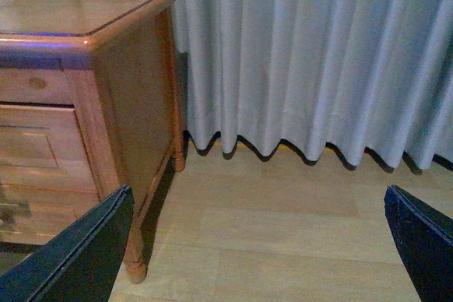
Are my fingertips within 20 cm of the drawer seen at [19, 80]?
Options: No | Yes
No
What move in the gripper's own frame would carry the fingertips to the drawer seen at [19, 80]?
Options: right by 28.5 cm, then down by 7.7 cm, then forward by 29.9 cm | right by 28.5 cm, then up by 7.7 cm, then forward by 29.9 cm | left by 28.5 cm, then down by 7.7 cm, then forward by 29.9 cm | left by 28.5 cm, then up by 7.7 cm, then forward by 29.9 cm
left by 28.5 cm, then down by 7.7 cm, then forward by 29.9 cm
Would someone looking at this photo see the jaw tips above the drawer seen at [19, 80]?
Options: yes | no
no
